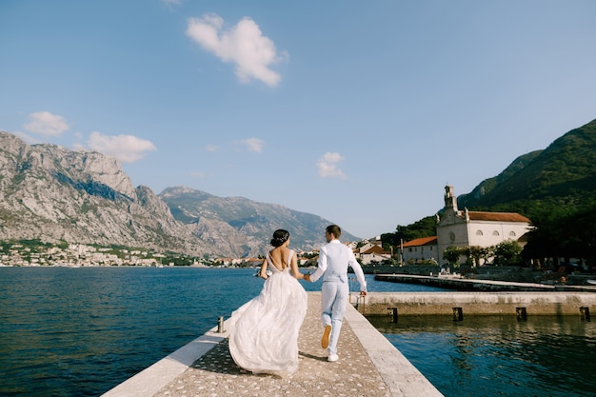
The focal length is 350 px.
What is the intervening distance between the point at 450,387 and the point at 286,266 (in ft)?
25.2

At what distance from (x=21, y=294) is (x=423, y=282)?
6328 centimetres

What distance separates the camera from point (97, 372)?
14.4m

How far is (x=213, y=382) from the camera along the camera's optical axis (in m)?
6.65

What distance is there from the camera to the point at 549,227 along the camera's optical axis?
56.0 meters

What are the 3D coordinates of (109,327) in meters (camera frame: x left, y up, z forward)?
(13.63, -9.27, 25.19)

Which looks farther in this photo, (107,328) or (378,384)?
(107,328)

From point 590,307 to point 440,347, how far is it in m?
16.5

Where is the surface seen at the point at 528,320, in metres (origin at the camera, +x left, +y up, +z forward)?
(-15.72, -8.30, 23.78)

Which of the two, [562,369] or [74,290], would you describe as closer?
[562,369]

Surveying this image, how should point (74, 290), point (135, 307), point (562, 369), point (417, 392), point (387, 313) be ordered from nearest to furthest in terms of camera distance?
1. point (417, 392)
2. point (562, 369)
3. point (387, 313)
4. point (135, 307)
5. point (74, 290)

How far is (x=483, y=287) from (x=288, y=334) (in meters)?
41.1

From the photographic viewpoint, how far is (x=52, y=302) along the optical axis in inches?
1571

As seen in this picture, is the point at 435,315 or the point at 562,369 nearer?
the point at 562,369

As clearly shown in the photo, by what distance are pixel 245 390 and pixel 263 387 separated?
38 centimetres

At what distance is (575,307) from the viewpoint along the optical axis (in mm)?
25031

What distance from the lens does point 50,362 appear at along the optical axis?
52.2 feet

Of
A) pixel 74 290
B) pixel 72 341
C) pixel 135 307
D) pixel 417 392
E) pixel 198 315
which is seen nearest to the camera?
pixel 417 392

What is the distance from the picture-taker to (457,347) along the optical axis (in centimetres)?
1653

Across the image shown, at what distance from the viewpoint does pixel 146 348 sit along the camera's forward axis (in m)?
18.4

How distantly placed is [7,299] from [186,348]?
46421 millimetres

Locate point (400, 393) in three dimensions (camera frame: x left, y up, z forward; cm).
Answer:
(-180, -343, 613)

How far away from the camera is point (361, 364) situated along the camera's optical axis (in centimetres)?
818
